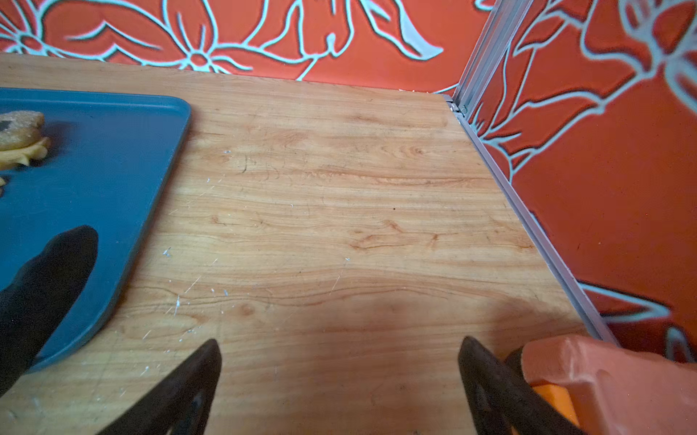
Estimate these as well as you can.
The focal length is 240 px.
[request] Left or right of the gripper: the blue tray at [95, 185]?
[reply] Left.
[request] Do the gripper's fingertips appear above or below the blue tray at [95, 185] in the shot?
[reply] Below.
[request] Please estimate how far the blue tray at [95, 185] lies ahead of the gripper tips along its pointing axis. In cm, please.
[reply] Approximately 13.7 cm.
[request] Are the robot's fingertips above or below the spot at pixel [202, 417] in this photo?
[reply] Above.
